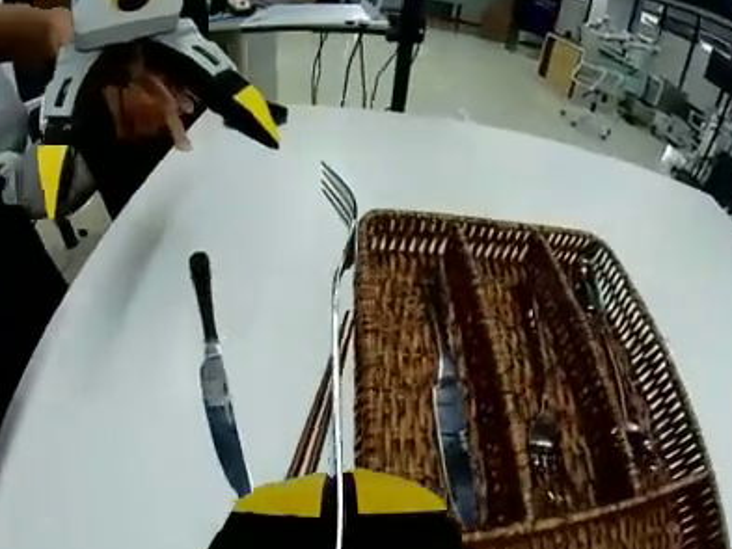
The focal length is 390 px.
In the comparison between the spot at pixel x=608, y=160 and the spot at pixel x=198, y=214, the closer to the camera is the spot at pixel x=198, y=214.
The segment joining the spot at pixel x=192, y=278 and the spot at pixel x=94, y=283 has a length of 3.7 inches.
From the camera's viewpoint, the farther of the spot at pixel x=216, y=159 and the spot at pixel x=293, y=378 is the spot at pixel x=216, y=159.
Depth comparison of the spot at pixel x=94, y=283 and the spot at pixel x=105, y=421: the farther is the spot at pixel x=94, y=283.
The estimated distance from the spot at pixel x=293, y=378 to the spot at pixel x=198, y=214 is 8.0 inches.
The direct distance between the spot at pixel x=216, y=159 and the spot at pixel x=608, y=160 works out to 26.2 inches.
